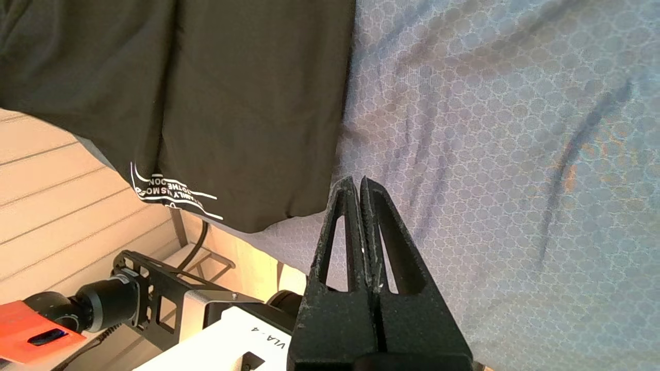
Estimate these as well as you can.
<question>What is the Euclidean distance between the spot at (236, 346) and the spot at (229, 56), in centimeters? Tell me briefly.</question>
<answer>The distance separating the spot at (236, 346) and the spot at (229, 56) is roughly 39.7 centimeters.</answer>
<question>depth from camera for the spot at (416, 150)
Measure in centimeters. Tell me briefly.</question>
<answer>In camera coordinates, the spot at (416, 150) has a depth of 21.6 centimeters.</answer>
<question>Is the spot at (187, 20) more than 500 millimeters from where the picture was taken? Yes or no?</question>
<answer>no</answer>
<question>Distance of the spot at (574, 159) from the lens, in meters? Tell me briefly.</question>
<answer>Along the camera's viewing axis, the spot at (574, 159) is 0.170 meters out.</answer>
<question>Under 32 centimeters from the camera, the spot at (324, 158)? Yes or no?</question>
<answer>yes</answer>
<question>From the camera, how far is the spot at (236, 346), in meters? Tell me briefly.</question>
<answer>The spot at (236, 346) is at a depth of 0.467 meters.</answer>
